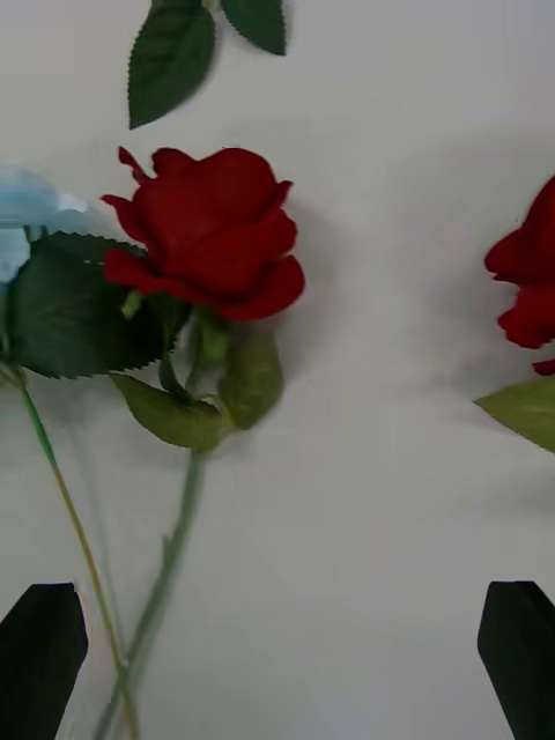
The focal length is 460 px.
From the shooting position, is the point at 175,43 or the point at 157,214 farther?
the point at 175,43

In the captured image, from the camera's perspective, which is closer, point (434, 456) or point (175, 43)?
point (434, 456)

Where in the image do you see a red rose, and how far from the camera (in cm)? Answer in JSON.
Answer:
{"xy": [208, 232], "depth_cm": 18.7}

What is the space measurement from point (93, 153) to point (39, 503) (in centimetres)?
21.4

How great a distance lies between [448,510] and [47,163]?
30.6 cm

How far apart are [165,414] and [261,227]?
9.5cm

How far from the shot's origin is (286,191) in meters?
0.194

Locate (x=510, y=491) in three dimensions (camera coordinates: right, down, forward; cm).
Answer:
(10.6, 5.3, 19.9)

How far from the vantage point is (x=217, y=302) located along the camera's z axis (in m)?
0.201

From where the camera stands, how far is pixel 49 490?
0.867 ft

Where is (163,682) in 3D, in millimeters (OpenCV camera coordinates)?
(-57, 163, 236)

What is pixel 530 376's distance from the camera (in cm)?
20.1

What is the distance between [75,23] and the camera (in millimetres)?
288

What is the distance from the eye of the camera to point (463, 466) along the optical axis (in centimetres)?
20.6

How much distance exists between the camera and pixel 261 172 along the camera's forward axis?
187mm

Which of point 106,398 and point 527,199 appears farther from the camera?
point 106,398

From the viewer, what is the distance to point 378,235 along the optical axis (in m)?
0.225

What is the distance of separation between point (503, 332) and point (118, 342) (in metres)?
0.181
